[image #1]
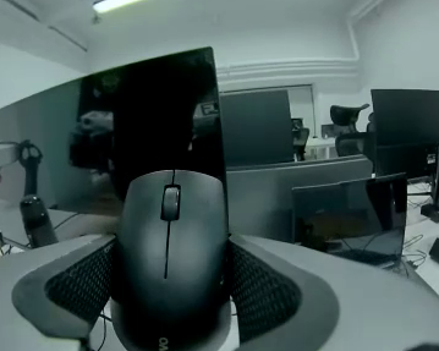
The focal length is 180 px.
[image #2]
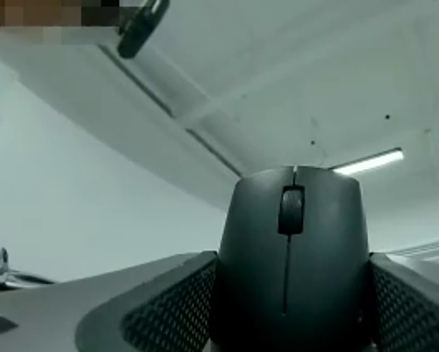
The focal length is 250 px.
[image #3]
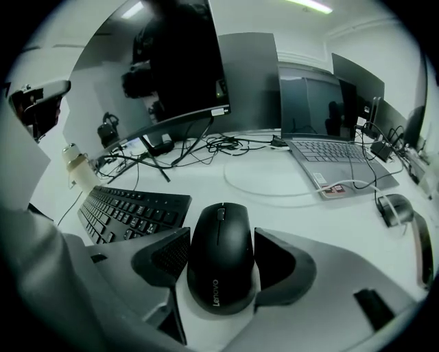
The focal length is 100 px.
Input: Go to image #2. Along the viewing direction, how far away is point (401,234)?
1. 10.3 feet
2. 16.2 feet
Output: 1. 10.3 feet
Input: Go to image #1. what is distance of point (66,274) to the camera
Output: 0.2 feet
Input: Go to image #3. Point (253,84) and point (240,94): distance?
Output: 0.2 feet
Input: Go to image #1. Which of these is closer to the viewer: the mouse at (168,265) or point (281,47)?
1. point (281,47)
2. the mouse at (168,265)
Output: 2. the mouse at (168,265)
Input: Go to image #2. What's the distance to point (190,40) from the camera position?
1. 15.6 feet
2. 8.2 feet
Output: 2. 8.2 feet
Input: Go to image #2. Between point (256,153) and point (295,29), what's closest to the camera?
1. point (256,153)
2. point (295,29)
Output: 2. point (295,29)
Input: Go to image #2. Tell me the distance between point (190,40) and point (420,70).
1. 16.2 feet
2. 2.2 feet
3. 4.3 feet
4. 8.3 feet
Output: 4. 8.3 feet
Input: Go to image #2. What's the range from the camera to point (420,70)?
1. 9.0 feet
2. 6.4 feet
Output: 2. 6.4 feet
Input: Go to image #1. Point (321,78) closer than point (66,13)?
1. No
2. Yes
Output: 1. No
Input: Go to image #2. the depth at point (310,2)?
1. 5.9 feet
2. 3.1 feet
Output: 1. 5.9 feet
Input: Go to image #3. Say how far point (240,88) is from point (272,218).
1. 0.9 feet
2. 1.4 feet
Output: 2. 1.4 feet
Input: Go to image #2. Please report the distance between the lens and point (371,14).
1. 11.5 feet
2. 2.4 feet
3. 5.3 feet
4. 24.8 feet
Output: 3. 5.3 feet
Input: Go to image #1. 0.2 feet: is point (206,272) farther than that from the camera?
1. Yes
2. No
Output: 1. Yes
